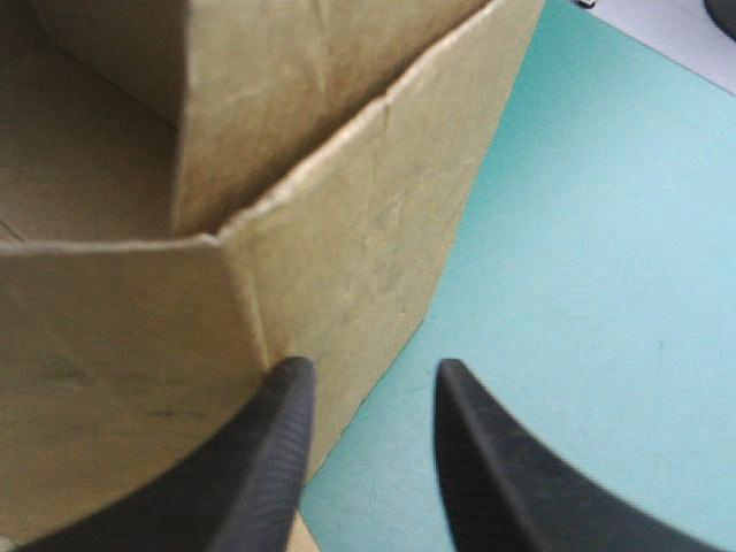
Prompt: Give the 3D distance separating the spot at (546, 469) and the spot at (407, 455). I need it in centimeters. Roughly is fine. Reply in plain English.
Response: They're about 17 centimeters apart.

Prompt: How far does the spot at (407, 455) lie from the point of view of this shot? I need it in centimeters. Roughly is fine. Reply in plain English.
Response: 24 centimeters from the camera.

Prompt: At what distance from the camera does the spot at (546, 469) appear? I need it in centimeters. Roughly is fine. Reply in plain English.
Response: It's 8 centimeters away.

